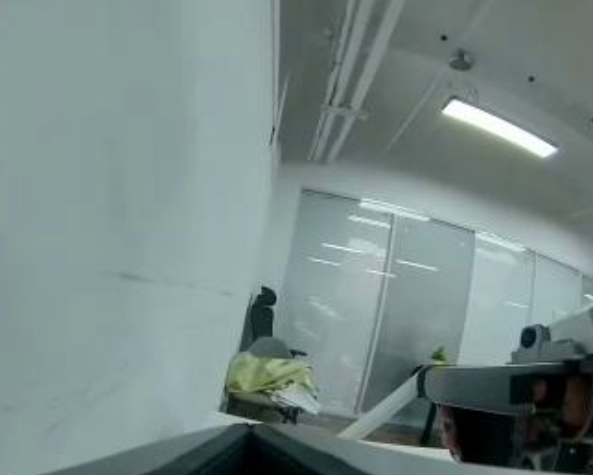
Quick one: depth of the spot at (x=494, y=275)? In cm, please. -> 331.8 centimeters.
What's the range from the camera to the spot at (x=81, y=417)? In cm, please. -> 21.1 centimeters.
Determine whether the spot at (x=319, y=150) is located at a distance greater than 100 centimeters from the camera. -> Yes.
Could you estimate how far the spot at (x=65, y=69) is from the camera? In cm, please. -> 16.2 centimeters.
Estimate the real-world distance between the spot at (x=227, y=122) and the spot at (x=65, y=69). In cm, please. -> 55.2 centimeters.
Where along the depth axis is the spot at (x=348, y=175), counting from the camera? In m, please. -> 3.317 meters.
